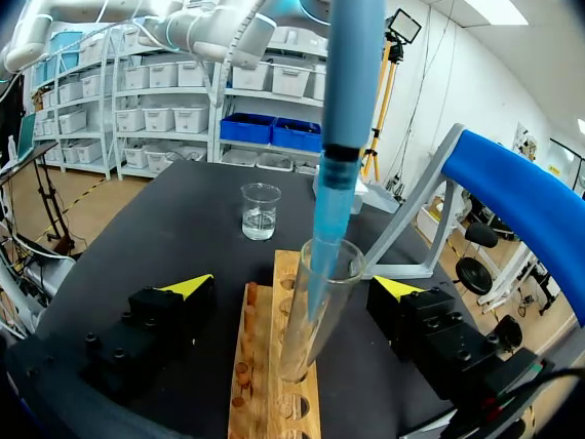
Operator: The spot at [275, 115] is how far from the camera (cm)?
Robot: 203.8 centimeters from the camera.
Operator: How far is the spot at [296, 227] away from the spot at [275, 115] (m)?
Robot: They're about 1.947 meters apart.
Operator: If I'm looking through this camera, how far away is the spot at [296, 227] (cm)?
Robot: 42.9 centimeters or so.
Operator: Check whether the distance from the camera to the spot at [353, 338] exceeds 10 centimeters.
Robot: Yes
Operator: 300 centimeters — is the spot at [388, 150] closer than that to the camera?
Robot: Yes
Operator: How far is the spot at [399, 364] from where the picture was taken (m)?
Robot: Its depth is about 0.208 meters.
